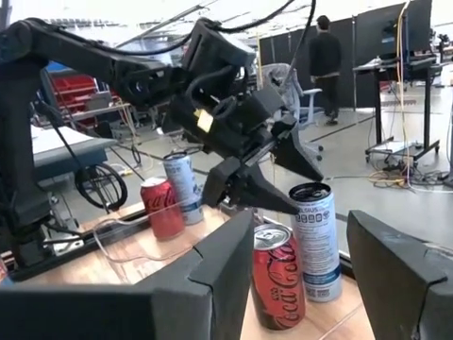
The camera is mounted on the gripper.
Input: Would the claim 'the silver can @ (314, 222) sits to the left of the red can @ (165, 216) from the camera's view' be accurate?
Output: No
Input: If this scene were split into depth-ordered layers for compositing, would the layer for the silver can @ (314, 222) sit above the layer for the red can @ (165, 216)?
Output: Yes
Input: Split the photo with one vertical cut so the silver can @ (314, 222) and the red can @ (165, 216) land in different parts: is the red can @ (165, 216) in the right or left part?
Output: Left
